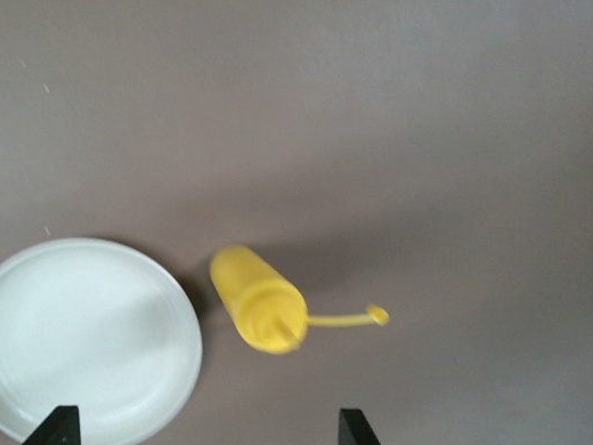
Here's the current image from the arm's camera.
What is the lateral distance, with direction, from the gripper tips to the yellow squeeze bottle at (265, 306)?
Best guess: 27 mm to the right.
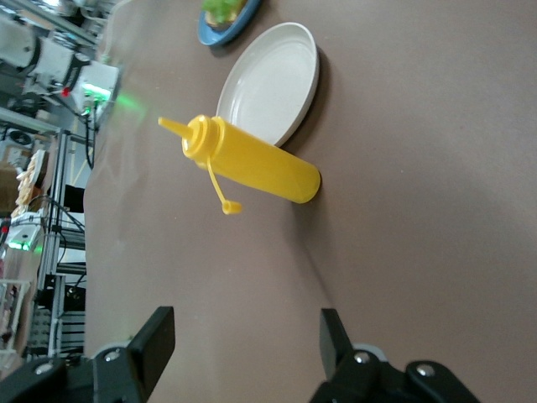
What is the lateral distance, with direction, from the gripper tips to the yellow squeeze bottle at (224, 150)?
Best guess: 26 mm to the left.
